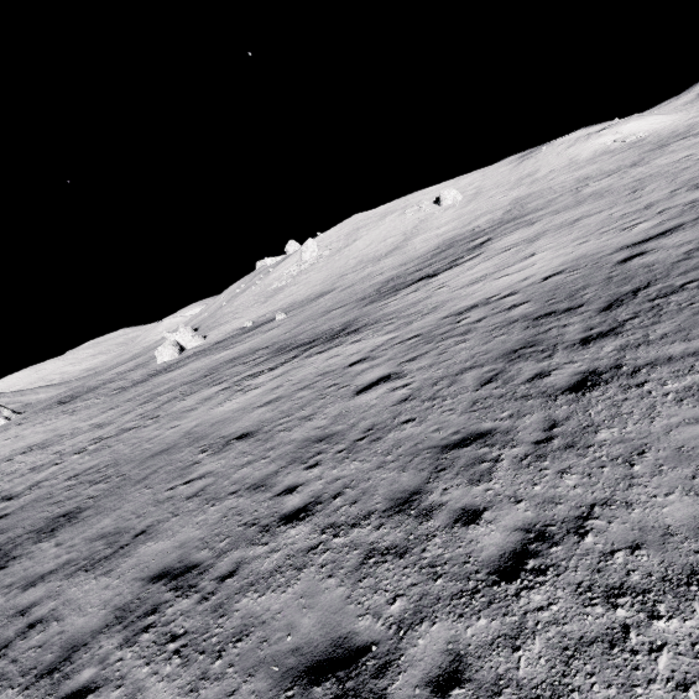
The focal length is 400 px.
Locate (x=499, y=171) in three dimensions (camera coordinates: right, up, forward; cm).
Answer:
(2437, 2906, 6284)

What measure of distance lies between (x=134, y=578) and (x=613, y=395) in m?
9.35

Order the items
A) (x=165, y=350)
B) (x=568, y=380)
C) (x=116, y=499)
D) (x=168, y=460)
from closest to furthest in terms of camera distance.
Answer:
1. (x=568, y=380)
2. (x=116, y=499)
3. (x=168, y=460)
4. (x=165, y=350)

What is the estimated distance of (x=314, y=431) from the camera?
35.5 ft

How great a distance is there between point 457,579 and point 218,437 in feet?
35.7

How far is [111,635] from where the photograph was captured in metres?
6.50

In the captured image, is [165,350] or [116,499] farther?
[165,350]

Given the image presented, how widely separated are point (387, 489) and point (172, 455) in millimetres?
10036

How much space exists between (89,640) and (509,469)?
23.7 feet

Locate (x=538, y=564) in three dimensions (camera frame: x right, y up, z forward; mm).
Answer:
(2099, -2375, 4418)

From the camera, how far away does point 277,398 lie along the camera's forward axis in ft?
49.8

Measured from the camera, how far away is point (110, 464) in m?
16.6

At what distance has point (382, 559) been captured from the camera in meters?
5.49

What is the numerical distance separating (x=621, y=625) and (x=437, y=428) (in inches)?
185

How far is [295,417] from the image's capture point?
12.5 m

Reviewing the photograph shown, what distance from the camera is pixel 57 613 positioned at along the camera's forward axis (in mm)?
7812

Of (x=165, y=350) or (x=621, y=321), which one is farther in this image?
(x=165, y=350)

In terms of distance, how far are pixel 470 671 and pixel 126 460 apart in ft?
52.1

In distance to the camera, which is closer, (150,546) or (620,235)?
(150,546)

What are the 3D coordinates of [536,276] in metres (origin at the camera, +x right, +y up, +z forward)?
(7.66, 3.01, 15.94)

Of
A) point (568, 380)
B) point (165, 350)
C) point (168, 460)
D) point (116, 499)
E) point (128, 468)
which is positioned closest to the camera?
point (568, 380)

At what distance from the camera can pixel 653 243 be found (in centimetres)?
1362

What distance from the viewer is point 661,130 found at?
46.1 metres
